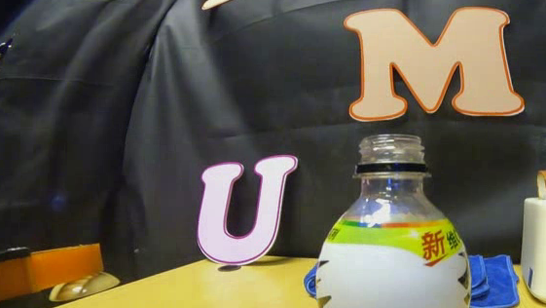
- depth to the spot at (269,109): 30.8in
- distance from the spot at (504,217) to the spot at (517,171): 4.3in
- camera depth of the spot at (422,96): 22.9in
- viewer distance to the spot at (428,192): 22.1in
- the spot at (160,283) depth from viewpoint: 24.6in
